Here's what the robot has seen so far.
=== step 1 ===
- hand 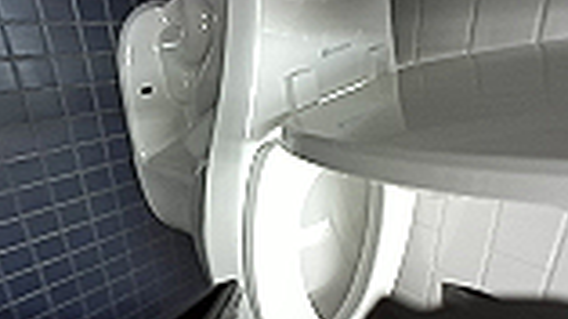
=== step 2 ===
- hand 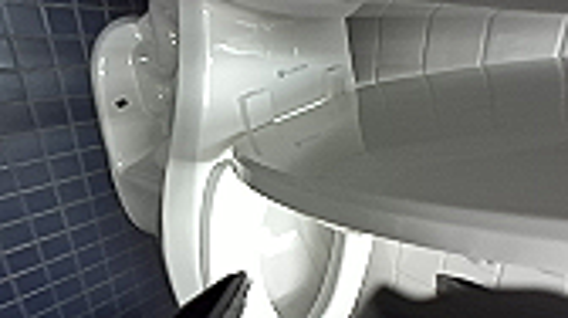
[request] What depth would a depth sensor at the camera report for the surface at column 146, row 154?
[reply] ~671 mm
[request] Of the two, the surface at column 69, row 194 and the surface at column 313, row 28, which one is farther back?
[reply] The surface at column 69, row 194
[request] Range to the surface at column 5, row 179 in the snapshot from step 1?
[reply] ~522 mm
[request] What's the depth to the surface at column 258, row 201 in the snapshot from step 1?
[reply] ~330 mm
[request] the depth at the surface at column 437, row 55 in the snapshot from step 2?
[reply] ~473 mm
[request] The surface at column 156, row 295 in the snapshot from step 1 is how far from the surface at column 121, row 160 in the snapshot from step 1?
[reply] ~347 mm
